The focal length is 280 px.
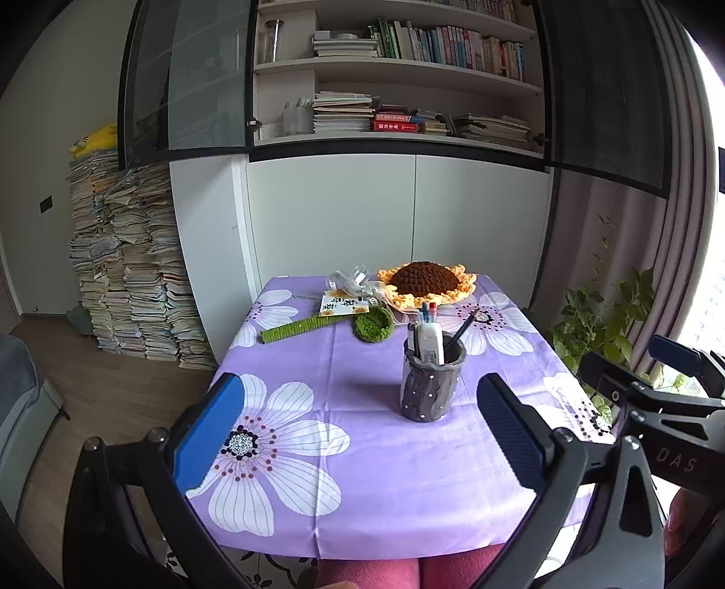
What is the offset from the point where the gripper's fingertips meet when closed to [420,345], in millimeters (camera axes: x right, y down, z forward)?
(59, 17, 157)

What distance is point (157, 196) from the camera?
2.472 ft

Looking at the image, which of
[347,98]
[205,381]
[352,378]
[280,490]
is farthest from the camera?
[205,381]

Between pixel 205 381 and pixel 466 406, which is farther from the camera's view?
pixel 205 381

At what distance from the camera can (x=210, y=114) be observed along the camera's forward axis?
614 millimetres

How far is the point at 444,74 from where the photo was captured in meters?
0.704

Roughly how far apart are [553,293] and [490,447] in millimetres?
910

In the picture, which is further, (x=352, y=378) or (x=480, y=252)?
(x=480, y=252)

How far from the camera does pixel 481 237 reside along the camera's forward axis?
89.6 centimetres

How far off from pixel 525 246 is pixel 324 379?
2.978ft

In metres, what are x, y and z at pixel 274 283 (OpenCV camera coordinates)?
(-0.227, -0.032, 0.681)

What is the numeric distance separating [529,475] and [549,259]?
1143 mm

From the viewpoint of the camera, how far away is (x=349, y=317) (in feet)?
1.744

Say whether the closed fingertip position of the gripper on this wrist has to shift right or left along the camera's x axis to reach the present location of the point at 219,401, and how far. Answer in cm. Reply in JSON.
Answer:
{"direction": "left", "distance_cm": 5.4}

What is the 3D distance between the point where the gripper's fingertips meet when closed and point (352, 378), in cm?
27.8

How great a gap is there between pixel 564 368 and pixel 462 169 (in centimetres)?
66.4

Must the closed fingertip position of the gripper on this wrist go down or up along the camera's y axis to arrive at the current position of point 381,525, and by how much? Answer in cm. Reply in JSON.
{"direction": "down", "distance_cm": 19.1}

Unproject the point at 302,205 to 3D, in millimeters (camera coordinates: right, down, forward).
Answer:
(-192, -280, 813)

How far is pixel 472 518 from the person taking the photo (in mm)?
200

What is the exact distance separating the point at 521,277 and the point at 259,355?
3.238 feet

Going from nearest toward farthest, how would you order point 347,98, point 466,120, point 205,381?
1. point 347,98
2. point 466,120
3. point 205,381

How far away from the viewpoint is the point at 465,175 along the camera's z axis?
0.791 m

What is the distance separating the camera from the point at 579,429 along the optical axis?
26.9 centimetres

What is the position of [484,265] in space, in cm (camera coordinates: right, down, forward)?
(43.8, -11.3, 94.8)

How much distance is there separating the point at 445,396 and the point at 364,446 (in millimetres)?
112

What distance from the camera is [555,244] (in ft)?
2.945

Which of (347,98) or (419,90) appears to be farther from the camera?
(419,90)
